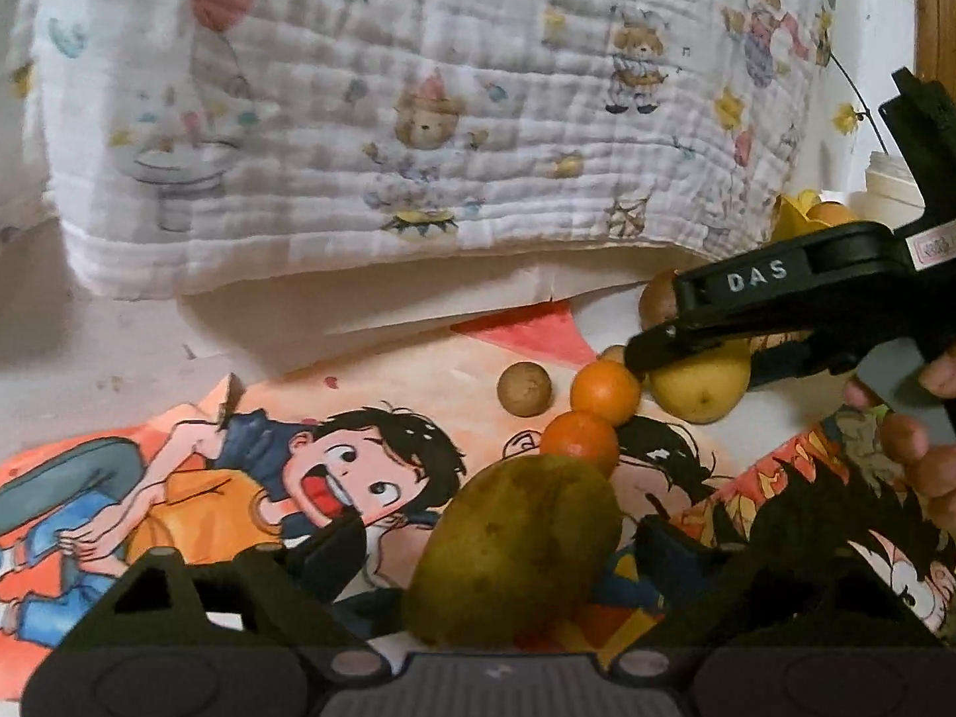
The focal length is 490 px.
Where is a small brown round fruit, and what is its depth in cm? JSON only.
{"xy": [524, 388], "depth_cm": 23.7}
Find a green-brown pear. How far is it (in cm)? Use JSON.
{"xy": [516, 549], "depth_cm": 11.4}
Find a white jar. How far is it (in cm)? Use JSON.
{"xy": [893, 185], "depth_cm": 24.2}
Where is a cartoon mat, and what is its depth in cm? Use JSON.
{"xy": [231, 473], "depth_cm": 19.5}
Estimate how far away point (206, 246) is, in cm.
13.3
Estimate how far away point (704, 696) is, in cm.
5.0
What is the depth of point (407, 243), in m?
0.196
